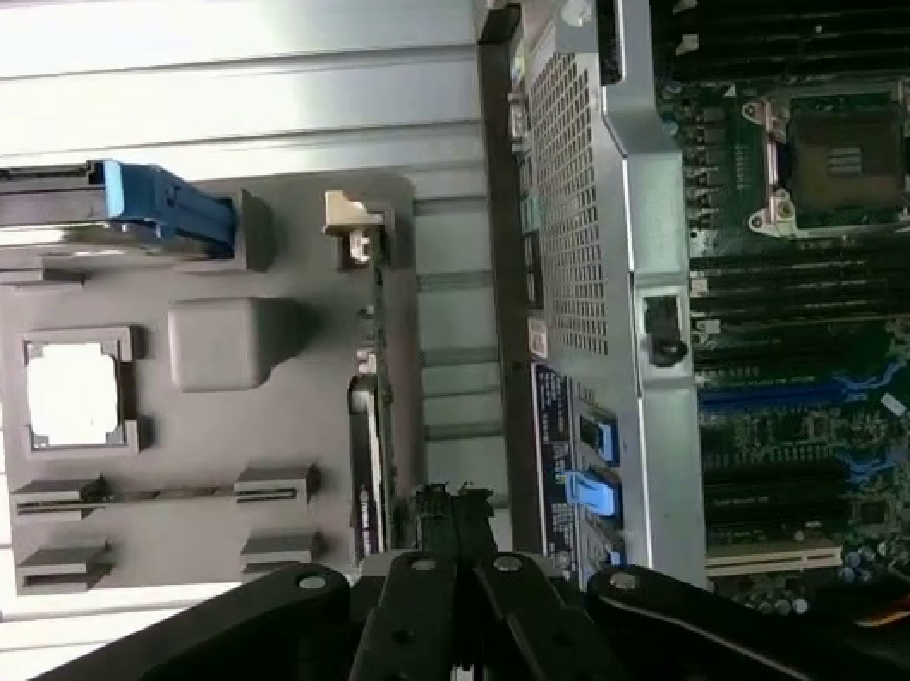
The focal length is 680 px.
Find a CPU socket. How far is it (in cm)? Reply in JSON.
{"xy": [845, 148], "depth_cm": 33.6}
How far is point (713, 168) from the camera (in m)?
0.337
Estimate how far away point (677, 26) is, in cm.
32.4
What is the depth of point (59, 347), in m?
0.333
